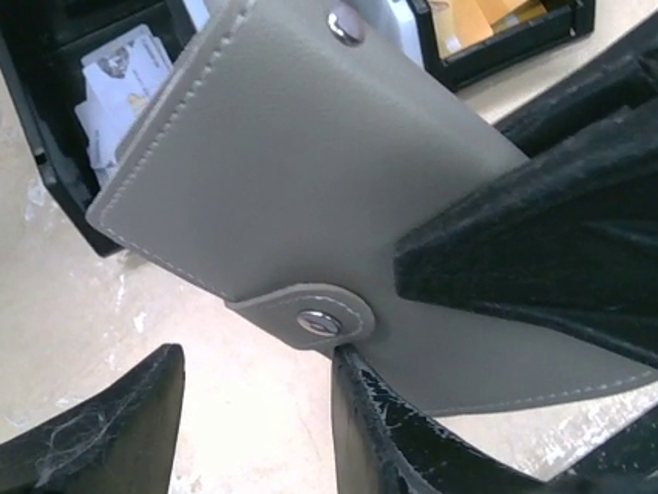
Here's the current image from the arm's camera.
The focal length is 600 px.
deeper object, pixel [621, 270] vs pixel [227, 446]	pixel [227, 446]
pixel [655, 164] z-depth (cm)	7.9
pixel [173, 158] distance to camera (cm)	11.1
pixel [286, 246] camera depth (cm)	12.3
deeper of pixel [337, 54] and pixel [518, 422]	pixel [518, 422]
